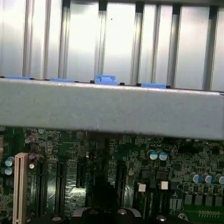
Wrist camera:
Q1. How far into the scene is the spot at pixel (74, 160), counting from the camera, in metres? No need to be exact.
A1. 0.23 metres

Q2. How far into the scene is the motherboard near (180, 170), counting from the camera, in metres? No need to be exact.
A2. 0.24 metres

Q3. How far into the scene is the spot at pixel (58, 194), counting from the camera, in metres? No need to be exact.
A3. 0.22 metres

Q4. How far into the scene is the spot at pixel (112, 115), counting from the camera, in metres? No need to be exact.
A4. 0.08 metres

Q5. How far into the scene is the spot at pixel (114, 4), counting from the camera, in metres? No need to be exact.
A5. 0.25 metres

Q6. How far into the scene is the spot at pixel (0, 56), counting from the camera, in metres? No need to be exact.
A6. 0.23 metres

